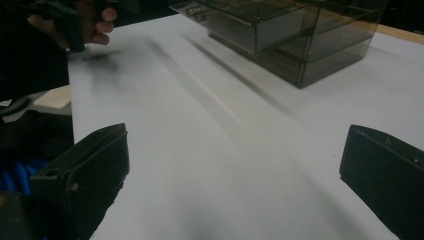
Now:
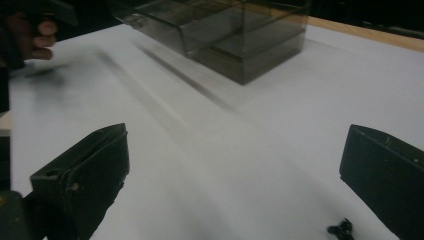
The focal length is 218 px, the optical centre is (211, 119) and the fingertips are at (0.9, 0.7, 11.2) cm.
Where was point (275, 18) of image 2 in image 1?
[346, 21]
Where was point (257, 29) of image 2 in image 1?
[327, 31]
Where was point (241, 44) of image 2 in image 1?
[308, 46]
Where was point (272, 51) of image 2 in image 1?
[334, 56]
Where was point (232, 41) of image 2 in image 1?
[297, 42]
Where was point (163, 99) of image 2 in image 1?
[216, 95]
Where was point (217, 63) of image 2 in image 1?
[273, 63]
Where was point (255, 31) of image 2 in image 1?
[325, 33]
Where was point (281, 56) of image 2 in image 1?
[342, 62]
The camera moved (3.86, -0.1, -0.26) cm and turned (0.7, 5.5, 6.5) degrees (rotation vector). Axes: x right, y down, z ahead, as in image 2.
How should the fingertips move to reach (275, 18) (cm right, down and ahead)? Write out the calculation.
In image 1: (346, 21)
Lens distortion: small
Corrected for the turn = (346, 21) rotated by (-0.7, -5.5, -6.5) degrees = (307, 16)
Shift in x = 307 − 275 = 32 px
Pixels from centre = 307 − 211 = 96 px
Depth = (focal length × move right − pixels from centre × move ahead) ÷ shift = (218 × 3.86 − 96 × (-0.26)) ÷ 32 = (841.48 − (-24.96)) ÷ 32 = 866.44 ÷ 32 = 27.1 cm
Right of the camera ≈ 8.0 cm
Down from the camera ≈ -12.7 cm
Offset = (right, down, depth) − fingertips = (8.0, -12.7, 27.1) − (0.9, 0.7, 11.2) = (7.1, -13.4, 15.9) cm
Between the fingers? no
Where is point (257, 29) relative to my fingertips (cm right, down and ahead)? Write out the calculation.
In image 1: (327, 31)
Lens distortion: small
Corrected for the turn = (327, 31) rotated by (-0.7, -5.5, -6.5) degrees = (291, 27)
Shift in x = 291 − 257 = 34 px
Pixels from centre = 291 − 211 = 80 px
Depth = (focal length × move right − pixels from centre × move ahead) ÷ shift = (218 × 3.86 − 80 × (-0.26)) ÷ 34 = (841.48 − (-20.8)) ÷ 34 = 862.28 ÷ 34 = 25.4 cm
Right of the camera = (x − centre x) × depth ÷ focal length = (257 − 211) × 25.4 ÷ 218 = 5.4 cm
Down from the camera = (y − centre y) × depth ÷ focal length = (29 − 119) × 25.4 ÷ 218 = -10.5 cm
Offset = (right, down, depth) − fingertips = (5.4, -10.5, 25.4) − (0.9, 0.7, 11.2) = (4.5, -11.2, 14.2) cm
Between the fingers? no
